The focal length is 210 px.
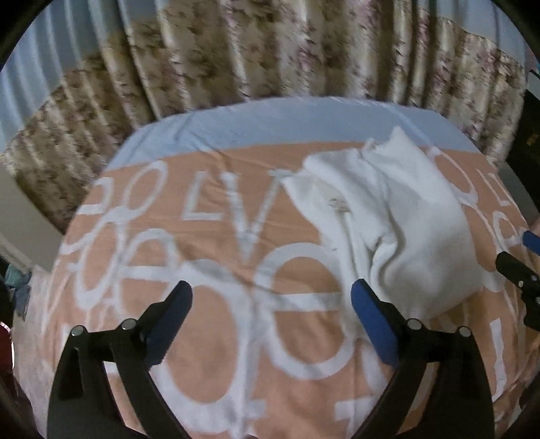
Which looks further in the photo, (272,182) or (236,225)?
(272,182)

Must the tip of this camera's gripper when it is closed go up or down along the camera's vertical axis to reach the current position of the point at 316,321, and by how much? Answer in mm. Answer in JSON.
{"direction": "down", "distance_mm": 60}

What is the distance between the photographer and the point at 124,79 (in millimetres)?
486

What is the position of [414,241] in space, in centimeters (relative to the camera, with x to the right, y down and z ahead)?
(14.7, 2.0, 17.4)

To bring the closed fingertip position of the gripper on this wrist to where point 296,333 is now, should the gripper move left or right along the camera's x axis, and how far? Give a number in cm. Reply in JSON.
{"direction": "right", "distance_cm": 2.4}

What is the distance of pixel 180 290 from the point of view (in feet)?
0.331

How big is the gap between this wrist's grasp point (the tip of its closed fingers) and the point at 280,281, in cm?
8.4

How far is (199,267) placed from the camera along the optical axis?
22.7 cm

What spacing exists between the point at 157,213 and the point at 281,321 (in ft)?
0.792

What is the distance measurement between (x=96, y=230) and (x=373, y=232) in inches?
16.87

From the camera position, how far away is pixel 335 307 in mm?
182

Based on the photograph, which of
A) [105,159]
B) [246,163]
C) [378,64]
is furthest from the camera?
[105,159]

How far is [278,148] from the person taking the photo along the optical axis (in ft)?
1.165

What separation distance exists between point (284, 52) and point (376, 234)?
0.731 meters

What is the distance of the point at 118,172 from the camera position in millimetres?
385

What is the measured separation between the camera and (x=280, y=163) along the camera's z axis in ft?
1.074

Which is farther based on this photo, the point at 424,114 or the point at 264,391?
the point at 424,114

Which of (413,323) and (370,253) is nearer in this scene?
(413,323)

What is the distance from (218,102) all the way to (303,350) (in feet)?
2.734

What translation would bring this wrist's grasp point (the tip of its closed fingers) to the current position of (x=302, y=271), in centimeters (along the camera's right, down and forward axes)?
(3.4, 1.7, 8.2)

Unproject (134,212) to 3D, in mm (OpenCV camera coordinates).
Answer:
(-231, -16, 299)

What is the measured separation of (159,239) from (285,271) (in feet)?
0.580

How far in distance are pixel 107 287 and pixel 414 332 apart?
0.331 metres

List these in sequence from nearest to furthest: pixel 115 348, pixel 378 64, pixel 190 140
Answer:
pixel 115 348
pixel 190 140
pixel 378 64

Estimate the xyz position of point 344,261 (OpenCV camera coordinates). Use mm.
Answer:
(71, 38, 188)

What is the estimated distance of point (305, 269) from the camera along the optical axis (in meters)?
0.213

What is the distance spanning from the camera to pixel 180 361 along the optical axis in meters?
0.159
